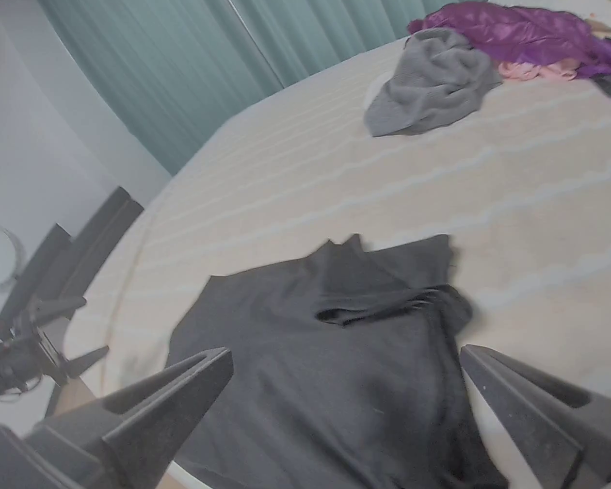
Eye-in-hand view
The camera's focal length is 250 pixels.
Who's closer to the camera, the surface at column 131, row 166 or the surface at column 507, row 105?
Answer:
the surface at column 507, row 105
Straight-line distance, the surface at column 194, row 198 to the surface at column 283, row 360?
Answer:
0.587 meters
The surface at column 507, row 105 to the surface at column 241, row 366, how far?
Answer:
0.442 meters
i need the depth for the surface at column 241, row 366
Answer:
0.209 meters
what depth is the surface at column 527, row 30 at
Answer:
0.219 meters
